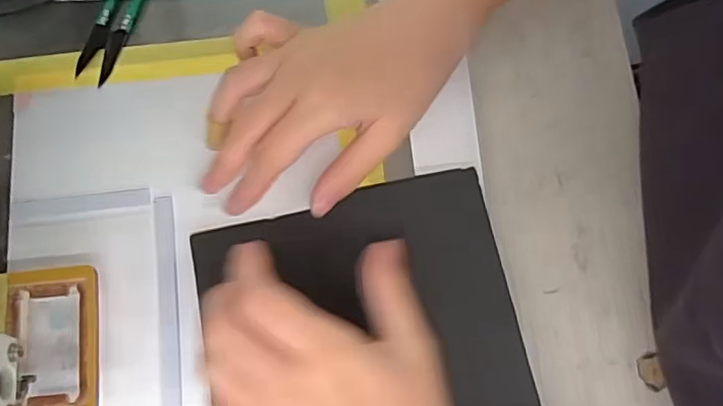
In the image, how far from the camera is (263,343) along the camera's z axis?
238 mm

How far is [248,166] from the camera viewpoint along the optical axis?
0.302 metres

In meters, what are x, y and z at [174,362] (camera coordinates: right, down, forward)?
(-0.104, 0.088, 0.313)

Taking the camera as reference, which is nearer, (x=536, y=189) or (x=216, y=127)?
(x=216, y=127)

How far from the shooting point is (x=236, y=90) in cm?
30.0

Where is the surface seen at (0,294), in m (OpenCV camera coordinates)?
(-0.193, 0.049, 0.295)

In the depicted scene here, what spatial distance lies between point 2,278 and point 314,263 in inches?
6.65

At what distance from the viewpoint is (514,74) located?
1.230 ft

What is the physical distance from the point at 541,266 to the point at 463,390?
0.285ft

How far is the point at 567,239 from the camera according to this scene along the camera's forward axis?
35.4 cm

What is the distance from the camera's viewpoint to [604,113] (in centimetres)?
37.3

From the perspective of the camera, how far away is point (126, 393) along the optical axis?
1.011ft

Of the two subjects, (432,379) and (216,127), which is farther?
(216,127)

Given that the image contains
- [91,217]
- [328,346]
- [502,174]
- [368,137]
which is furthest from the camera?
[502,174]

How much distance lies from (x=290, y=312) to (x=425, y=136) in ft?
0.497

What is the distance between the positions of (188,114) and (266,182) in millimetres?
81

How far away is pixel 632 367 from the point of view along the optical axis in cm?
33.3

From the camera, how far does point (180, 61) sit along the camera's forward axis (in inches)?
14.04

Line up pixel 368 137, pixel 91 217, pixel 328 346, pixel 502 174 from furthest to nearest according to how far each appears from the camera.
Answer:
pixel 502 174, pixel 91 217, pixel 368 137, pixel 328 346

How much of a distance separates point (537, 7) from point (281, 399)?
28.5 centimetres

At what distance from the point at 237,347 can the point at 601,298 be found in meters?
0.214

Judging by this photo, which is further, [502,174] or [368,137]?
[502,174]

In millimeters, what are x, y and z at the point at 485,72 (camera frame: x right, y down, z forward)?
(75, -80, 371)
